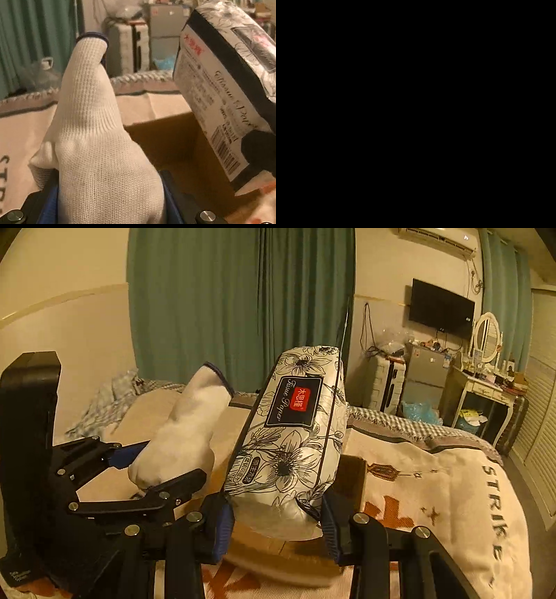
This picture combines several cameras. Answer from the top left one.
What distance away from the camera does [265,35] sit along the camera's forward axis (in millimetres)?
118

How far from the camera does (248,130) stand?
103mm

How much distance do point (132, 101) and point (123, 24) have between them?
4.455 feet

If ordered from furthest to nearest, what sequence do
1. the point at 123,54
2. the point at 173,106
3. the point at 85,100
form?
the point at 123,54
the point at 173,106
the point at 85,100

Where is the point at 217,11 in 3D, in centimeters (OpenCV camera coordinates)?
(5.5, -6.7, 12.8)

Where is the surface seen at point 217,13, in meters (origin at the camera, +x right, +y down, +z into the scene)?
(0.055, -0.066, 0.127)

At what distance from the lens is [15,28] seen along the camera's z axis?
173.8cm

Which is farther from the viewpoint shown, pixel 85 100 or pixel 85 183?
pixel 85 100

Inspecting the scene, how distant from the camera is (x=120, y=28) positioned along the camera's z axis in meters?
1.664

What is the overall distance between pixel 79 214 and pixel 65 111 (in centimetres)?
5.5

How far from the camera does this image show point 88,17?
191.1cm

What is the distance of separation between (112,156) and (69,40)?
2.134m

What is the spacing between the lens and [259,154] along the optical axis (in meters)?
0.095

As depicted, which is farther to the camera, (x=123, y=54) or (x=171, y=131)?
(x=123, y=54)

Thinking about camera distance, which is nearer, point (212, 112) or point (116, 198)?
point (116, 198)

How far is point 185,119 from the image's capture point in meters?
0.341

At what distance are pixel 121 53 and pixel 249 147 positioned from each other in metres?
1.757

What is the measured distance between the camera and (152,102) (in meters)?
0.537

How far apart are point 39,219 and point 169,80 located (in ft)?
1.953

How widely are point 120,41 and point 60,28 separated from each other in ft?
2.271

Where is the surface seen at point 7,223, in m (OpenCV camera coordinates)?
(-0.046, 0.040, 0.059)

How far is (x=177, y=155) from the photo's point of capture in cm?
37.6

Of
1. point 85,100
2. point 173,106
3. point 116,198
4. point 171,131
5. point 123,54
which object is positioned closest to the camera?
point 116,198
